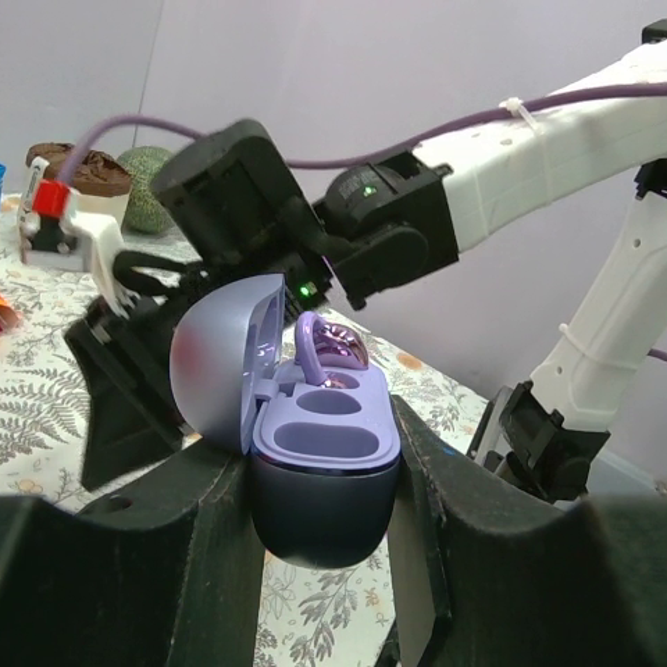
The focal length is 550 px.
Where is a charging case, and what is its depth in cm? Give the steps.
Pixel: (320, 445)
Opposite edges: (216, 291), (377, 544)
Apparent size = sqrt((377 - 216)^2 + (544 - 291)^2) = 300 px
Real size ≈ 5.4 cm
Distance = focal length * real size / apparent size = 550 * 5.4 / 300 = 9.9 cm
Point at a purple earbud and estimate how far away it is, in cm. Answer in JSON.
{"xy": [325, 343], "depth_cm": 13.2}
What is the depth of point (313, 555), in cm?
9.3
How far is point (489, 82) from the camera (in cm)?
69.8
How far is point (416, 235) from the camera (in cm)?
29.7
